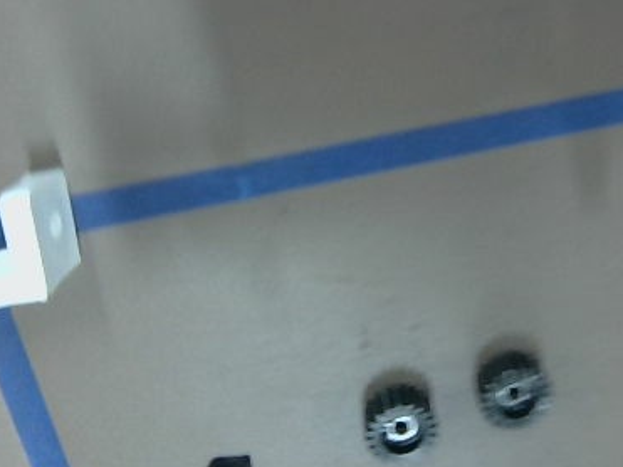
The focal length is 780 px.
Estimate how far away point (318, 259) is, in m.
0.252
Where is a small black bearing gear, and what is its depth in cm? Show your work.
Pixel: (513, 383)
Opposite edges: (513, 351), (513, 425)
Size in pixels = 425 − 351 = 74 px
Real size ≈ 2.7 cm
Distance = focal length × real size ÷ size in pixels = 780 × 2.7 ÷ 74 = 28.5 cm
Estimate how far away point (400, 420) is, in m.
0.273
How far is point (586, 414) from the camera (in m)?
0.286
